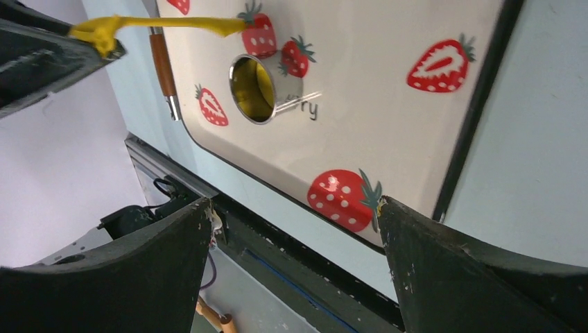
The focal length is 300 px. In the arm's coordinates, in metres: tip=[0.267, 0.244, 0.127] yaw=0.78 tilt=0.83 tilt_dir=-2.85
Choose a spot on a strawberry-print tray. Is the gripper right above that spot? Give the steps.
Strawberry-print tray: pixel (383, 58)
Where the gripper would land: (399, 137)
Error right in the picture ~ -0.021 m
Error up in the picture ~ 0.053 m
Picture right, in the arm's axes = (cos(yaw), sin(yaw)) = (cos(0.78), sin(0.78)) = (0.711, 0.703)
Picture up, in the arm's axes = (-sin(yaw), cos(yaw)) = (-0.703, 0.711)
Move = error right * picture right + error up * picture up = -0.021 * (0.711, 0.703) + 0.053 * (-0.703, 0.711) = (-0.052, 0.023) m
New position = tip + move = (0.267, 0.244) + (-0.052, 0.023) = (0.215, 0.267) m
Length of the move = sqrt((-0.052)**2 + 0.023**2) = 0.057 m
Lined up (within 0.02 m)? 0.057 >= 0.02, so no
